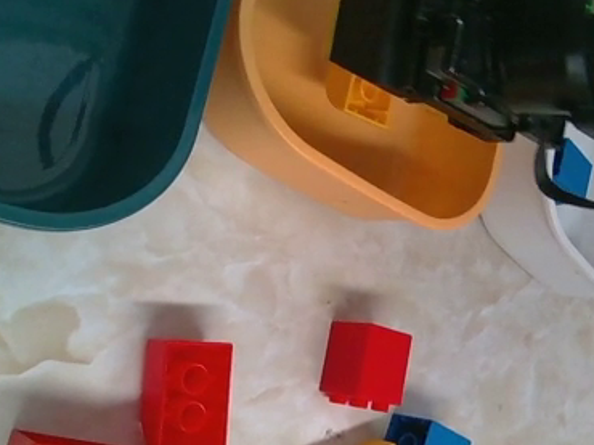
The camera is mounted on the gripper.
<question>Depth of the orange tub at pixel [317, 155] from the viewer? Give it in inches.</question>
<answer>10.3</answer>
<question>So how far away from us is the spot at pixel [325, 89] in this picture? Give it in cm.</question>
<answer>35.0</answer>
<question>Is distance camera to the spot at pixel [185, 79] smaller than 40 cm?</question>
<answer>Yes</answer>
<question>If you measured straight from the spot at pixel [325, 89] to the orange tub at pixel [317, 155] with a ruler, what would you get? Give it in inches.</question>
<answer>3.9</answer>
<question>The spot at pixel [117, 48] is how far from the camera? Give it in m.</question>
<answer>0.280</answer>
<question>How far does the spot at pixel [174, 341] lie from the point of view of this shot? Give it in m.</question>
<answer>0.265</answer>
